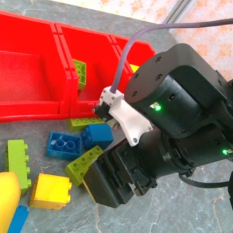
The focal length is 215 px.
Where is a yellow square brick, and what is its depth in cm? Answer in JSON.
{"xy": [50, 191], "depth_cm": 25.6}
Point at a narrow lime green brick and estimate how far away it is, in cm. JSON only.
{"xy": [18, 162], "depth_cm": 25.8}
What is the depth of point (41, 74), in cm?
40.2
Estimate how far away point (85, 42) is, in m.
0.446
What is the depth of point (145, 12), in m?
0.839
